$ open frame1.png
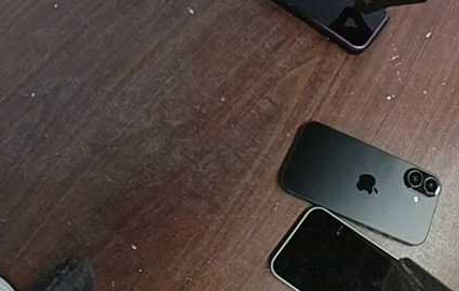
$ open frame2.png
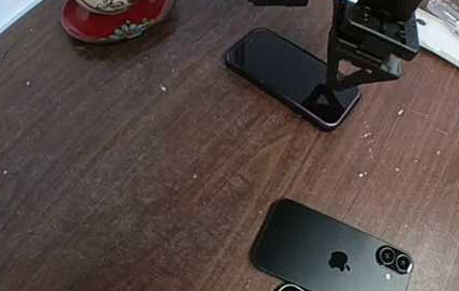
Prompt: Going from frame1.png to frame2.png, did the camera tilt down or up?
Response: Up.

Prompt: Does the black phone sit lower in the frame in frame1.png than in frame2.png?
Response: No.

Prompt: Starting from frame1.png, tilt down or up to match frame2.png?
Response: Up.

